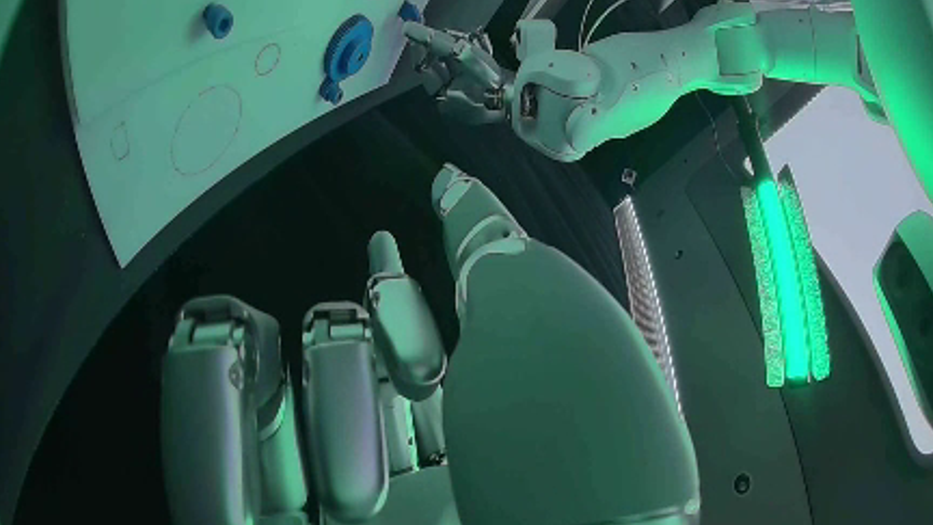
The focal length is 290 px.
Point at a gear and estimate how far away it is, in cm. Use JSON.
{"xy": [353, 46], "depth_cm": 23.2}
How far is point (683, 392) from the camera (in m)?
1.34
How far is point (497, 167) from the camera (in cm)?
128.0
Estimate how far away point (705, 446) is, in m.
1.09
